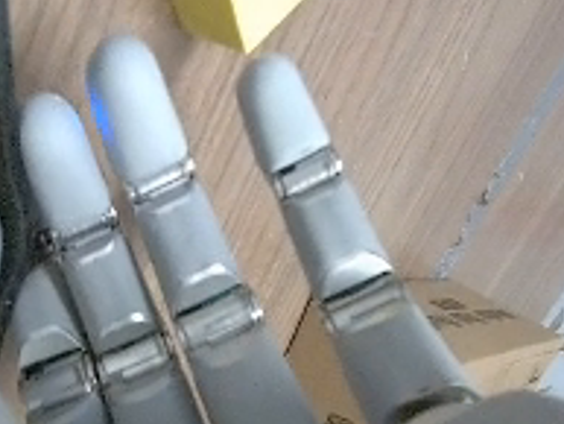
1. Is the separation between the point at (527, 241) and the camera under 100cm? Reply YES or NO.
YES
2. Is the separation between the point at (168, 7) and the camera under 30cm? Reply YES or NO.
YES
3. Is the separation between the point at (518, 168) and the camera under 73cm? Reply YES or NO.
YES
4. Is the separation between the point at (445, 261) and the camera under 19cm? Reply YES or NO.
NO
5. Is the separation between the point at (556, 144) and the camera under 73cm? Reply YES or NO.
YES
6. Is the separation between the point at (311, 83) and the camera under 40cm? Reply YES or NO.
YES
